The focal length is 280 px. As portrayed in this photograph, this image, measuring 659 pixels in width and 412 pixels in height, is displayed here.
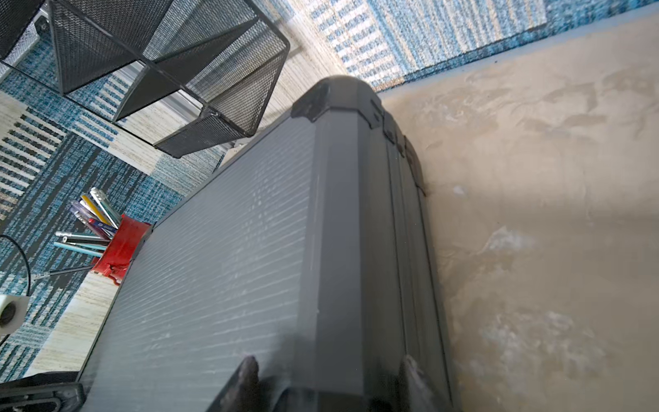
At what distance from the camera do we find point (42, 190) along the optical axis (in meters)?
0.51

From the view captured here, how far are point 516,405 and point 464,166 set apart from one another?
0.445 ft

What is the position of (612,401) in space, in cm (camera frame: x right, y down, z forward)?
(11.0, 7.1, 10.7)

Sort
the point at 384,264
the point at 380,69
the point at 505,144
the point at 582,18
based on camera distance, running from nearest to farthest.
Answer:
1. the point at 384,264
2. the point at 505,144
3. the point at 582,18
4. the point at 380,69

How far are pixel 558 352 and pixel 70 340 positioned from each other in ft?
2.50

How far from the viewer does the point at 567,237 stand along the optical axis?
142 mm

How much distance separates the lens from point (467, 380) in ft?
0.46

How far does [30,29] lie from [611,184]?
0.76m

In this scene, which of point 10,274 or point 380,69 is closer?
point 380,69

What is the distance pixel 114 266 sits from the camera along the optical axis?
16.25 inches

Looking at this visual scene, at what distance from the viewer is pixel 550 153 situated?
0.548ft

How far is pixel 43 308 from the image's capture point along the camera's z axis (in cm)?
51.1

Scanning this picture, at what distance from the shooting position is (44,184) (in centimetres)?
50.8

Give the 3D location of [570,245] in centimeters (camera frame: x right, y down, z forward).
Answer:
(12.0, 1.8, 14.0)

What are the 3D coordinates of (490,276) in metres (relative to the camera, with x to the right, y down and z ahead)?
(0.091, 0.037, 0.157)

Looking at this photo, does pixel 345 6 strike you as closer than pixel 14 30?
Yes

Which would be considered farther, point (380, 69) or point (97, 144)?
point (97, 144)

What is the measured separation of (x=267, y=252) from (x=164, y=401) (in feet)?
0.30

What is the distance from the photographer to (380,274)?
10.9cm

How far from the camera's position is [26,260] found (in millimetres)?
489

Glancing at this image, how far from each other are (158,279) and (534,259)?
26.3cm

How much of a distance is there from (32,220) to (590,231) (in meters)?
0.76

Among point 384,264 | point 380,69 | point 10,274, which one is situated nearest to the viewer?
point 384,264
